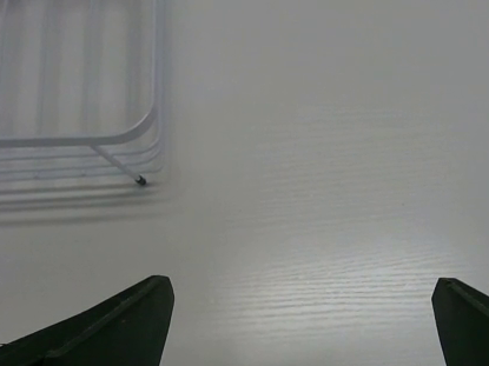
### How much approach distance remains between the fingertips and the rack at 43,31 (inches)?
10.5

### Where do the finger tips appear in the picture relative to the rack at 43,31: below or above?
below

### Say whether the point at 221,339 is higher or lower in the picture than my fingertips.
lower

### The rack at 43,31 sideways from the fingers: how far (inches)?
left: 7.8

